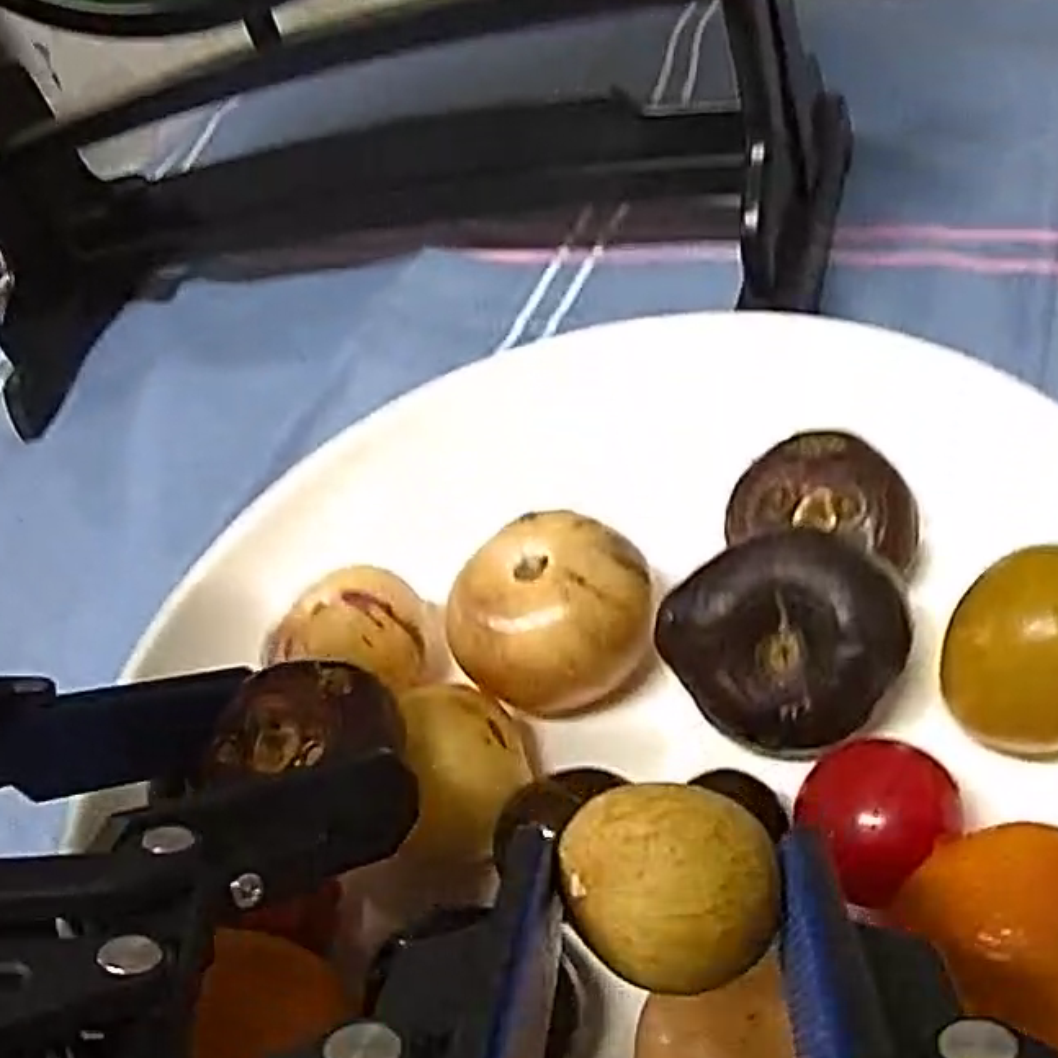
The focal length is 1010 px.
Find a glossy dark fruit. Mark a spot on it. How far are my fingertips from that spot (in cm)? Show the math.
Where the fingertips would meet: pixel (683, 881), depth ~ 12.9 cm
Glossy dark fruit: pixel (790, 638), depth ~ 19.0 cm
Ahead = object depth - fingertip depth = 19.0 - 12.9 = 6.1 cm
Right of the fingertips ~ 2.1 cm
Down from the fingertips ~ -3.0 cm
Total distance = sqrt(ahead**2 + right**2 + down**2) = sqrt(6.1**2 + 2.1**2 + (-3.0)**2) = 7.1 cm
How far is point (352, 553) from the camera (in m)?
0.255
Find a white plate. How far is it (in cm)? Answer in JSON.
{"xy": [627, 424], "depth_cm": 25.5}
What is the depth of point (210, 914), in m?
0.113
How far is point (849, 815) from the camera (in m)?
0.168
